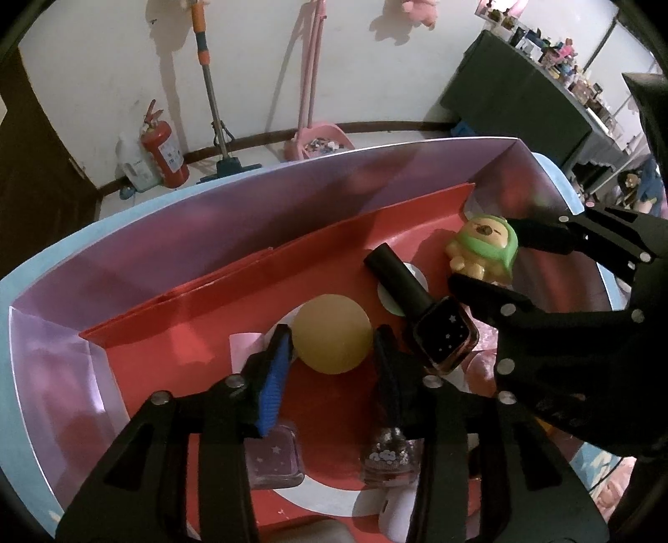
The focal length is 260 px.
Between the surface at (238, 147) and the surface at (225, 337), the distance is 113.9 cm.
The picture puts the surface at (230, 282) at a depth of 11.3 cm.
Seen from the camera, the surface at (177, 373) lies at a depth of 10.9 cm.
Of the pair the surface at (225, 337) and the surface at (151, 163), the one farther out is the surface at (151, 163).
In this photo, of the surface at (224, 464) and the surface at (479, 166), the more distant one is the surface at (479, 166).
